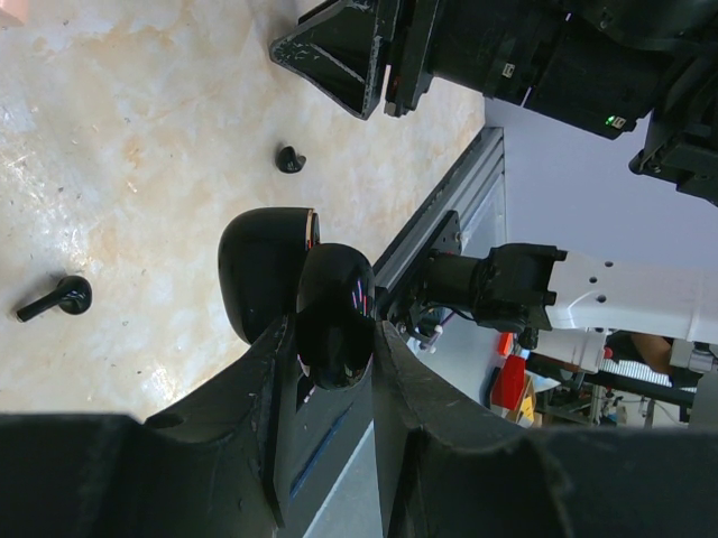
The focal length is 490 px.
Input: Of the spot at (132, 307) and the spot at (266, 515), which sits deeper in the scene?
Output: the spot at (132, 307)
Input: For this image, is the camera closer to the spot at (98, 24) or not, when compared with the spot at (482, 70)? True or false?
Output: true
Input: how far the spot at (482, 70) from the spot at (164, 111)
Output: approx. 6.6 inches
